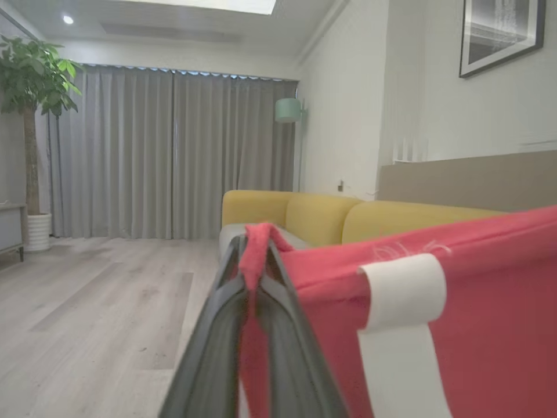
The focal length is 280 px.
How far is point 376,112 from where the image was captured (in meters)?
1.948

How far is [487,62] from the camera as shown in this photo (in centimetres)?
146.3

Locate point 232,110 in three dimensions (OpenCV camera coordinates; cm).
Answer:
(-57.3, -122.2, 352.8)

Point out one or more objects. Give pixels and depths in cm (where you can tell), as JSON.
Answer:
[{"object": "garment", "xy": [487, 302]}, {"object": "wooden floor", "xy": [53, 325], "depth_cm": 125.3}, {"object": "potted plant", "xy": [29, 93], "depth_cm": 232.5}]

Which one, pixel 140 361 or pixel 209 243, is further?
pixel 209 243

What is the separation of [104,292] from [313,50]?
3.083 m

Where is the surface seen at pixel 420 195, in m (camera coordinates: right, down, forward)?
(0.730, -0.066, 1.541)

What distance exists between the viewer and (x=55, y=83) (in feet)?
7.853

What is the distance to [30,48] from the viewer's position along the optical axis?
2.232 metres

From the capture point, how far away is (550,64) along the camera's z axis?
120.9 cm

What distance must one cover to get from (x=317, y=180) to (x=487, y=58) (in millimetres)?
1653

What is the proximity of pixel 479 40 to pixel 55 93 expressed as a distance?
3.142 metres

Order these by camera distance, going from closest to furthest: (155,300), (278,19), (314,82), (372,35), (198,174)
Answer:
(155,300)
(372,35)
(278,19)
(314,82)
(198,174)

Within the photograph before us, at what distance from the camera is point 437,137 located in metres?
1.793

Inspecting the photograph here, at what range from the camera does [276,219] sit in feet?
9.041

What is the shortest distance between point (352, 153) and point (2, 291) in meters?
2.564

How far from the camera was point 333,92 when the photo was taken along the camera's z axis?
8.658ft

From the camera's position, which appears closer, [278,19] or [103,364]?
[103,364]
